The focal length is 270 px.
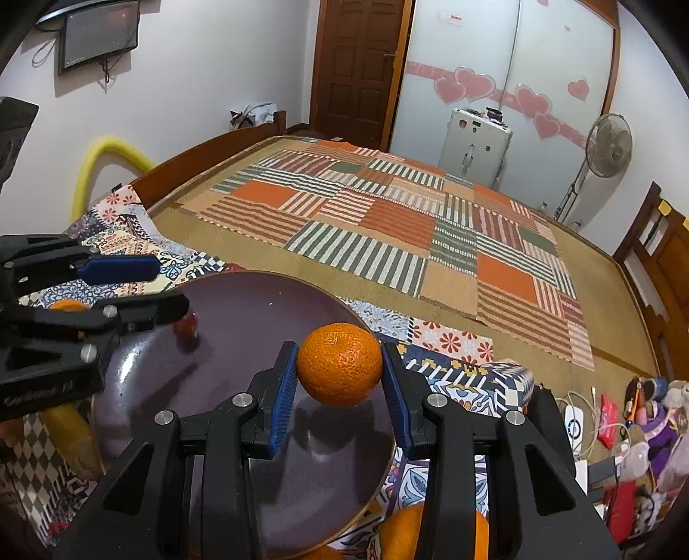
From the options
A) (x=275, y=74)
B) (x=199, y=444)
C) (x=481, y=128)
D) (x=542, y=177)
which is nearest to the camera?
(x=199, y=444)

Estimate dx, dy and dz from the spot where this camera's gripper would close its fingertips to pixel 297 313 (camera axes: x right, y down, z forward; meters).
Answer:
(-0.029, -0.017, 0.057)

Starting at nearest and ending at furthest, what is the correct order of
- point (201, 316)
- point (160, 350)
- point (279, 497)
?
point (279, 497), point (160, 350), point (201, 316)

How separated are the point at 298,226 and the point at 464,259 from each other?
40.3cm

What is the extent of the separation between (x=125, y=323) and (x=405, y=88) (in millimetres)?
1997

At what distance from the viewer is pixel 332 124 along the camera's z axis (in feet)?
7.67

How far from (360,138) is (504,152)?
5.060ft

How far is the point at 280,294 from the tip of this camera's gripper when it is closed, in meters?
0.08

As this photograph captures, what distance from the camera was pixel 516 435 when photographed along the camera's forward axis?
0.05m

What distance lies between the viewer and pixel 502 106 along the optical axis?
3.955 feet

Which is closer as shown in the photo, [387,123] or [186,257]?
[186,257]

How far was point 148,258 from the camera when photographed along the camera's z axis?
5.36 inches

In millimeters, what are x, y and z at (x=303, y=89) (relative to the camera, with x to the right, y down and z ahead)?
(-338, -1984, 2150)

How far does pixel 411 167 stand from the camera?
3.184 feet

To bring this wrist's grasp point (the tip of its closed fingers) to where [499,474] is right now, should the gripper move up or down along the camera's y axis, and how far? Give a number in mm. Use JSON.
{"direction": "down", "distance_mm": 17}

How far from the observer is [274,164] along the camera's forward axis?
862 millimetres

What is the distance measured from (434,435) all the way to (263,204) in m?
0.69

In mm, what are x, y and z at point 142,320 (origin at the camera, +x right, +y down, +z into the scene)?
(-88, 16, 97)

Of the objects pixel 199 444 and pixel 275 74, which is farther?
pixel 275 74

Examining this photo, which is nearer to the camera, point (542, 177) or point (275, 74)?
point (542, 177)

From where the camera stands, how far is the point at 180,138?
46.42 inches

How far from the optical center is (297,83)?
6.635 feet

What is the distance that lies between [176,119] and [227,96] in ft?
1.53

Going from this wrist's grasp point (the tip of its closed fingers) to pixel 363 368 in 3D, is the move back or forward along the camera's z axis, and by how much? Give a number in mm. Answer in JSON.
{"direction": "back", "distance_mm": 31}

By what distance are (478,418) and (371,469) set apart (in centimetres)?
7.1

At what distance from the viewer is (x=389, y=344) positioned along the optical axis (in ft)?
0.37

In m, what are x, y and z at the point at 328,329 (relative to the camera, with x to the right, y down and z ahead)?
(-0.004, 0.019, 0.114)
